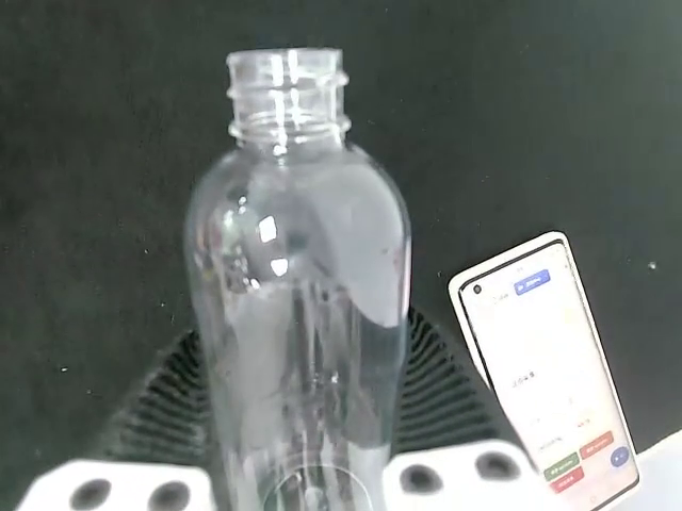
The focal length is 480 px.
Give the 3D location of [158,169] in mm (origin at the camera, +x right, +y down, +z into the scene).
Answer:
(-78, -36, 215)

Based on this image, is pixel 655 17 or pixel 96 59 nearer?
pixel 96 59

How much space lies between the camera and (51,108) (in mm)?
204

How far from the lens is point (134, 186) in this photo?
0.698 feet

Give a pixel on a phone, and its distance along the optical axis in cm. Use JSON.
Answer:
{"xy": [545, 351], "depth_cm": 26.4}

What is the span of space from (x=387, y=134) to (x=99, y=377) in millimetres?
173

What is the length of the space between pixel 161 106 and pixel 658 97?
0.269 meters

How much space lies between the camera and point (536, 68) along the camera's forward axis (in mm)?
257

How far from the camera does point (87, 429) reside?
21.2 cm

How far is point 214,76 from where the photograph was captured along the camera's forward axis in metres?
0.219

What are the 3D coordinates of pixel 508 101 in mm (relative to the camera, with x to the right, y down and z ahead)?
(91, -78, 254)

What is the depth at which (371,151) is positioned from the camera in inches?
9.31

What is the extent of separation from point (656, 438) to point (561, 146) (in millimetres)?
183

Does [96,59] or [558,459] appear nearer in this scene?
[96,59]

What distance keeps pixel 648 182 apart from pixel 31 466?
1.124 ft

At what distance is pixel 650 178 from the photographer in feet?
0.909

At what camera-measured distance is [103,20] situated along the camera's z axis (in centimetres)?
20.8
